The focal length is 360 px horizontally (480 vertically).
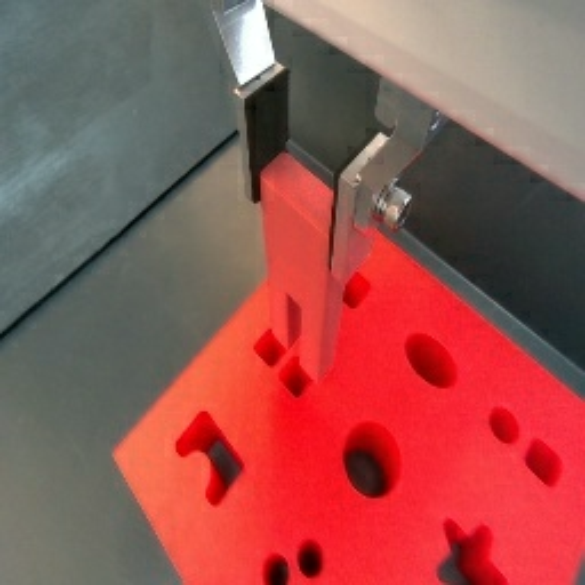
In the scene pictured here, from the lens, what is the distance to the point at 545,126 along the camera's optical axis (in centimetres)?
6.1

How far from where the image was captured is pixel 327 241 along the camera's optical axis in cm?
13.0

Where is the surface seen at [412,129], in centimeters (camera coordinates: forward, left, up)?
(9.7, -3.5, 3.4)

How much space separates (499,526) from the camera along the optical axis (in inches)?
7.86

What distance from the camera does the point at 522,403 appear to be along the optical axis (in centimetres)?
22.9

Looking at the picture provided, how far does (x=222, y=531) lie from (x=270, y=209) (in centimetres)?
14.3

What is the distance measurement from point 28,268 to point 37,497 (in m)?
0.155

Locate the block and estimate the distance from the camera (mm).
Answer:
[302,263], 151 mm

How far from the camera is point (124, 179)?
365 mm

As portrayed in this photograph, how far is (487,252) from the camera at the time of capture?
1.011 ft

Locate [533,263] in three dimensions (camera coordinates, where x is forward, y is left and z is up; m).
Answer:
(0.286, -0.201, 0.017)

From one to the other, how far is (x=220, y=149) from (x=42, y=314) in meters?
0.223

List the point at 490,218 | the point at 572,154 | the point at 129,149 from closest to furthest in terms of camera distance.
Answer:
1. the point at 572,154
2. the point at 490,218
3. the point at 129,149

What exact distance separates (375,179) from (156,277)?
284mm

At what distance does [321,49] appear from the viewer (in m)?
0.349

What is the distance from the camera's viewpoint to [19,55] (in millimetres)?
324

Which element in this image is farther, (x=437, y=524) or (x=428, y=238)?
(x=428, y=238)

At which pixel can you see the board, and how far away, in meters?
(455, 437), 0.221 meters

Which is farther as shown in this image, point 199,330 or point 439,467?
point 199,330
